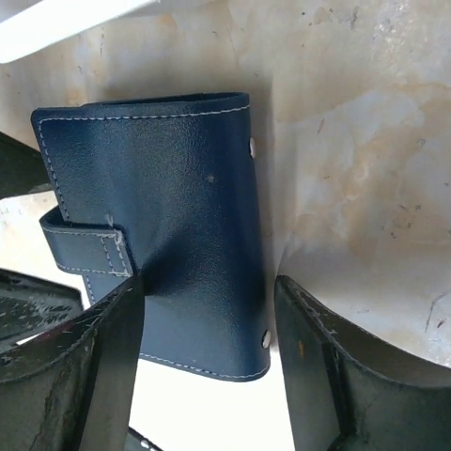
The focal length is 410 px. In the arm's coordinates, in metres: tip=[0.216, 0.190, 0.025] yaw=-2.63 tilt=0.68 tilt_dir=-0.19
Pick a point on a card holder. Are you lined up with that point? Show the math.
Card holder: pixel (149, 162)
Spot straight below the gripper: (210, 284)
Gap right in the image ≈ -0.012 m
Gap up in the image ≈ 0.048 m
Image right, in the arm's axes = (cos(yaw), sin(yaw)) = (cos(-2.63), sin(-2.63)) = (-0.872, -0.490)
Image up, in the arm's axes = (-sin(yaw), cos(yaw)) = (0.490, -0.872)
Move = gap right × image right + gap up × image up = -0.012 × (-0.872, -0.490) + 0.048 × (0.490, -0.872) = (0.034, -0.036) m
Goal = tip + move = (0.216, 0.190) + (0.034, -0.036) = (0.250, 0.154) m
Length of the move = √(0.034² + (-0.036)²) = 0.050 m
Lined up (within 0.02 m)? 0.050 ≥ 0.02, so no
